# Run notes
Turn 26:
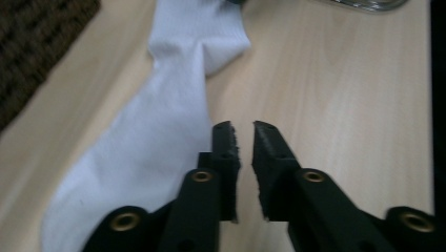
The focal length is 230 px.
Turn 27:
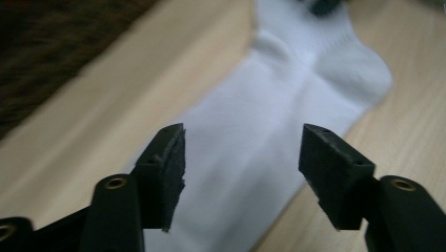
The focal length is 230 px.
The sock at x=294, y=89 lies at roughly 152 millimetres from the camera.
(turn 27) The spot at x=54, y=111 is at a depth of 153 millimetres.
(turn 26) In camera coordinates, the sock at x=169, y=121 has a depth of 138 millimetres.
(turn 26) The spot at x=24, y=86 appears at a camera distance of 149 millimetres.
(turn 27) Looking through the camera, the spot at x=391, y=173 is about 128 millimetres away.
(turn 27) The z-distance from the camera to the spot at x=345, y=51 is 162 millimetres.
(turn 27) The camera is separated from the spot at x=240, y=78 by 158 millimetres.
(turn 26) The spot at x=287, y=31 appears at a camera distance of 181 millimetres.
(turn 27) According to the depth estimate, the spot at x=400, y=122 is 140 millimetres from the camera.
